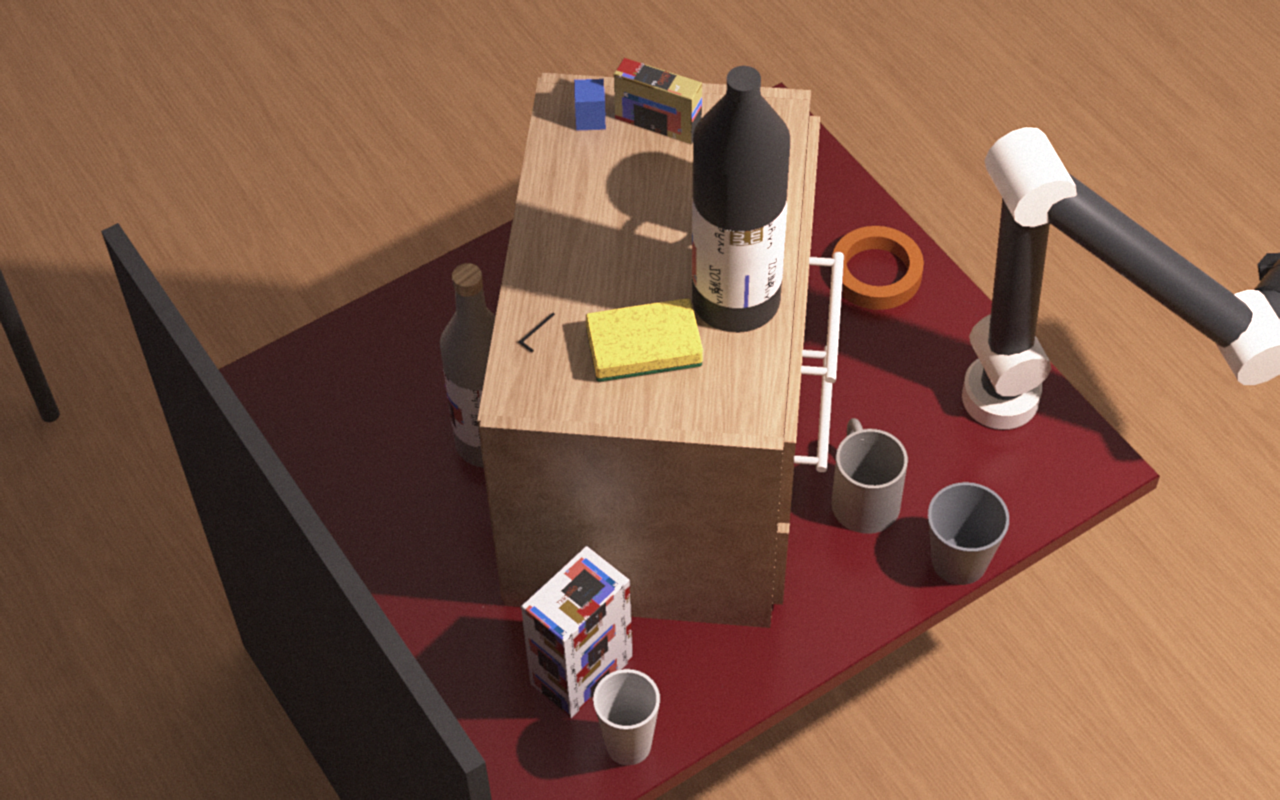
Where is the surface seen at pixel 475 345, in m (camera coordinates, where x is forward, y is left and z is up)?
(2.270, 0.172, 0.057)

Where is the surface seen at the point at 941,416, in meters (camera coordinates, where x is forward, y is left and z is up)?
(2.469, -0.343, -0.019)

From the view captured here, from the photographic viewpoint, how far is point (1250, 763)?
288.4cm

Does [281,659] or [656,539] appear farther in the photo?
[281,659]

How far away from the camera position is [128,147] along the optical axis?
139.42 inches

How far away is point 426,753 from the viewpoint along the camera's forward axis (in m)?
2.046

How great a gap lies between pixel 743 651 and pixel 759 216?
1.781 ft

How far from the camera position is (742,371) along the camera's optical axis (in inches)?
82.18

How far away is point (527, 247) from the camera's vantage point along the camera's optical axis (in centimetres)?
217.9

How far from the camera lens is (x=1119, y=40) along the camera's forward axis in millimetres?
3645

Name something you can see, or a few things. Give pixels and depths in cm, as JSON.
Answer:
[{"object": "sponge", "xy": [643, 340], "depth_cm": 207.9}, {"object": "box", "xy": [657, 100], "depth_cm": 222.2}]

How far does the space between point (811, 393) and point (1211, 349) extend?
103.2 cm

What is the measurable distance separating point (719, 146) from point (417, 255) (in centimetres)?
154.3

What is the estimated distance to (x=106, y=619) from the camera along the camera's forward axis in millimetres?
3036

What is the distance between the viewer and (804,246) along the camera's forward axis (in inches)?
86.41

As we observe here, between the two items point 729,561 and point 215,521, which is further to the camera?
point 215,521

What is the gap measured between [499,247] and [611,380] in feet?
1.907

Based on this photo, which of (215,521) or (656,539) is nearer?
(656,539)
